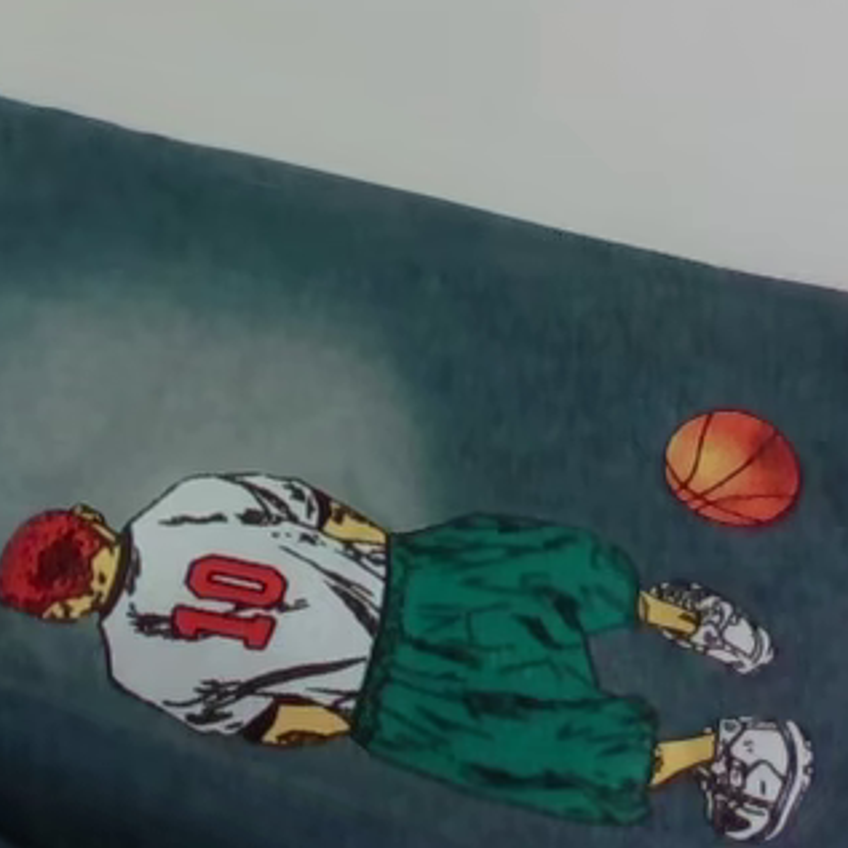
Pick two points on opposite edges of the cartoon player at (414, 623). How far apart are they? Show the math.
Real size ≈ 5.0 cm
Edges: (383, 758), (438, 526)
Size in pixels = √((438 − 383)² + (758 − 526)²) = 238 px
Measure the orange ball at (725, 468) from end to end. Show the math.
Real size ≈ 2.7 cm
Edges: (667, 468), (798, 468)
Size in pixels = 798 − 667 = 131 px
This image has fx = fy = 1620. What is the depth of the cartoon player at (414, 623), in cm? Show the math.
Depth = focal length × real size / size in pixels = 1620 × 5.0 / 238 = 34.0 cm
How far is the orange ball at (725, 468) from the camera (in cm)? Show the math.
Depth = focal length × real size / size in pixels = 1620 × 2.7 / 131 = 33.4 cm
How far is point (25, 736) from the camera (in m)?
0.319
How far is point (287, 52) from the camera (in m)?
0.445
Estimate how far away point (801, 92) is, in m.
0.417
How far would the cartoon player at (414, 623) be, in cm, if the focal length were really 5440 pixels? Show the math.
Depth = focal length × real size / size in pixels = 5440 × 5.0 / 238 = 114.3 cm
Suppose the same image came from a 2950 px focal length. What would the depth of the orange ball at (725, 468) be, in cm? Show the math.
Depth = focal length × real size / size in pixels = 2950 × 2.7 / 131 = 60.8 cm
